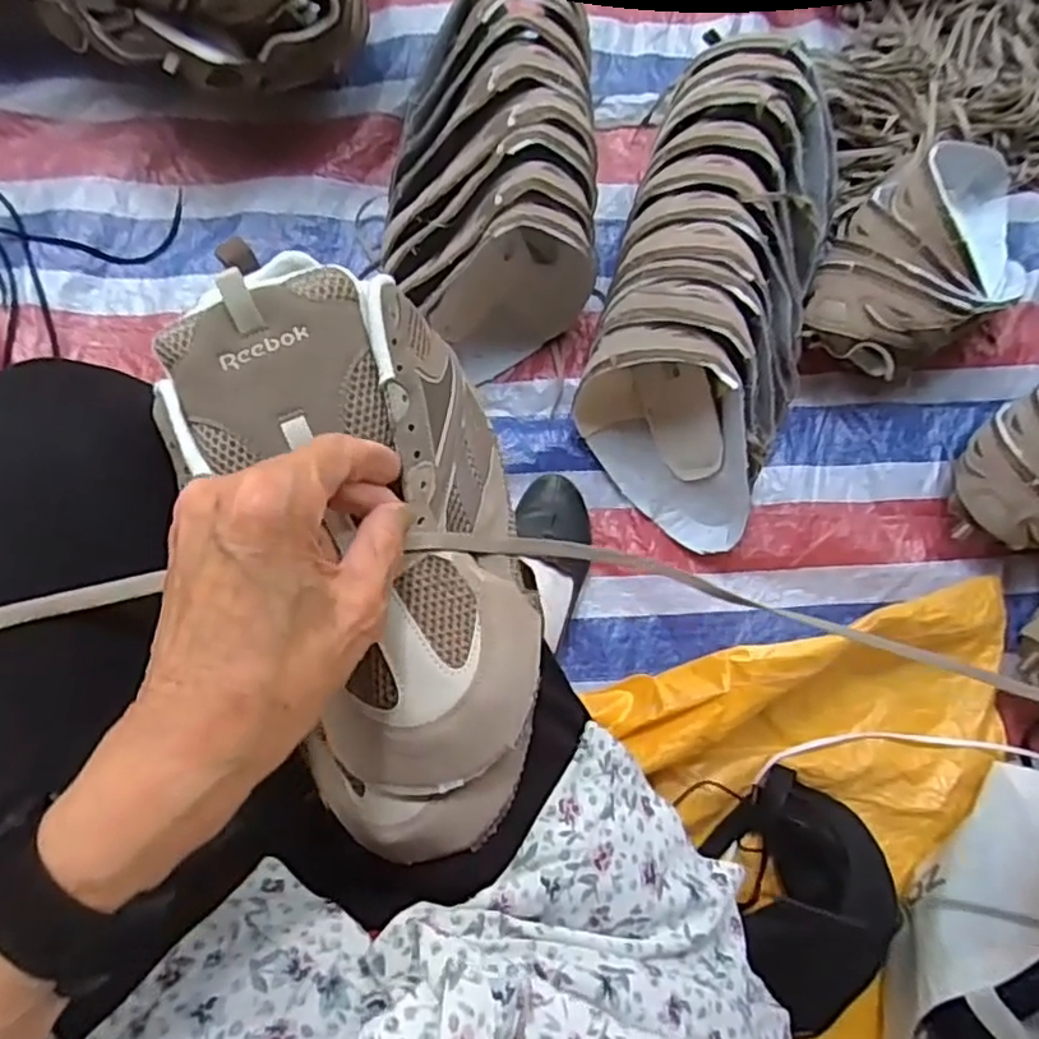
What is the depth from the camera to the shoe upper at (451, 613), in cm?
31.9
